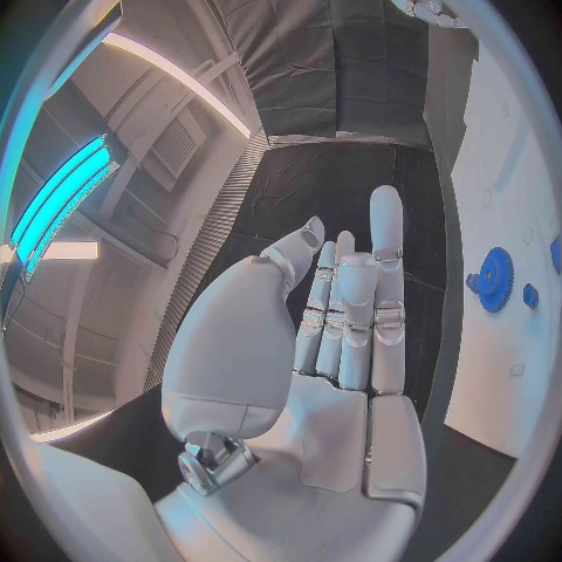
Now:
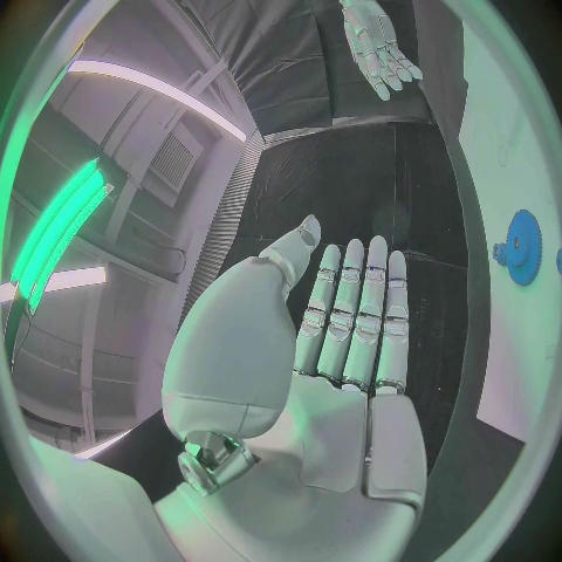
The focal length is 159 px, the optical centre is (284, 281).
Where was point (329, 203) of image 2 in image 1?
[325, 212]
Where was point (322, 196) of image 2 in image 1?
[319, 204]
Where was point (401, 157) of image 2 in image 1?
[398, 179]
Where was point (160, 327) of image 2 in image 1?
[147, 311]
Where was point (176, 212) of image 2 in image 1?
[172, 197]
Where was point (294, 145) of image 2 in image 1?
[297, 151]
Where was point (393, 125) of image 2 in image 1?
[394, 148]
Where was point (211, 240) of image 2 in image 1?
[205, 231]
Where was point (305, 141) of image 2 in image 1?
[307, 148]
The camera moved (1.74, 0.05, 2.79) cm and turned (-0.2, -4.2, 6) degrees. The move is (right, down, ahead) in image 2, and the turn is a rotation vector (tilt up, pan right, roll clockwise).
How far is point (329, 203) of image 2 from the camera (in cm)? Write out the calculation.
Match in image 1: (325, 212)
Lens distortion: too large to triangulate
Estimated depth ≈ 83.7 cm
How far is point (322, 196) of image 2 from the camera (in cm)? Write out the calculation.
Match in image 1: (319, 204)
Lens distortion: too large to triangulate
Estimated depth ≈ 86.8 cm
